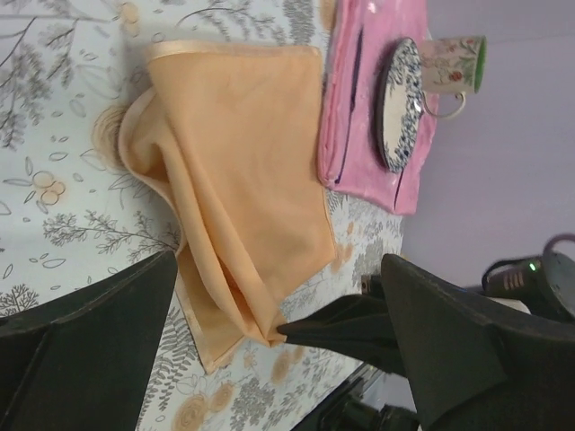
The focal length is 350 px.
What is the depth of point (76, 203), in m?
0.194
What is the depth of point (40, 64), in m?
0.169
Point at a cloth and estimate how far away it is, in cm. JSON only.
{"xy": [220, 138], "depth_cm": 27.4}
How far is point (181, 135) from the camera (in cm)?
20.2
